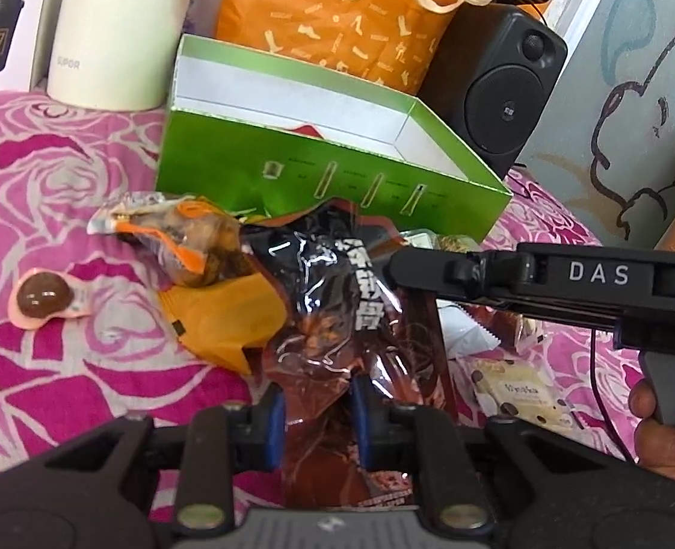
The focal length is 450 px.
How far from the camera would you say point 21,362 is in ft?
0.497

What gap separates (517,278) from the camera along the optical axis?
141 mm

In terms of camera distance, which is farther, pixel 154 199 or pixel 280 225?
pixel 154 199

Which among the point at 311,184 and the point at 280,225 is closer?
the point at 280,225

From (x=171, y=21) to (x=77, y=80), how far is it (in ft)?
0.338

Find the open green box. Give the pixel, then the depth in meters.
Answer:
(333,171), 0.295 meters

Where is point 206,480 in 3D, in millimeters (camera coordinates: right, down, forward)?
(-22, 35, 69)

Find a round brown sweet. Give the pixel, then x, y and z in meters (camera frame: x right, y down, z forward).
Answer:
(44,295), at (-0.134, 0.009, 0.173)

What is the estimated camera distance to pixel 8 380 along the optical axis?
14.2 centimetres

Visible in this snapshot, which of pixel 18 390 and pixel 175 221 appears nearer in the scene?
pixel 18 390

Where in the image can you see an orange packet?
(213, 322)

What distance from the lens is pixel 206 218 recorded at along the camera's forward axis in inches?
8.46

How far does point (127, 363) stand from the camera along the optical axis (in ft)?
0.584

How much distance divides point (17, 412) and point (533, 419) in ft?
0.830

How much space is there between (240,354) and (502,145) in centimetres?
44.7

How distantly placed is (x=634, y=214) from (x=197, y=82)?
1.127 meters

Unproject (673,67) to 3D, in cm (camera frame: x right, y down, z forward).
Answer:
(74.5, -46.0, 70.4)

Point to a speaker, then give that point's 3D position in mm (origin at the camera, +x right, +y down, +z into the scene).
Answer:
(496, 75), at (180, -226, 452)

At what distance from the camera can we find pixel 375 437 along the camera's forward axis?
9.7 cm

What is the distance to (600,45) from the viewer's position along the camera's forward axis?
619 mm

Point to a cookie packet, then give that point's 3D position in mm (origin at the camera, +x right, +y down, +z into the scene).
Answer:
(520, 394), at (108, 71, 243)

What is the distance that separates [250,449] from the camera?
0.093 m
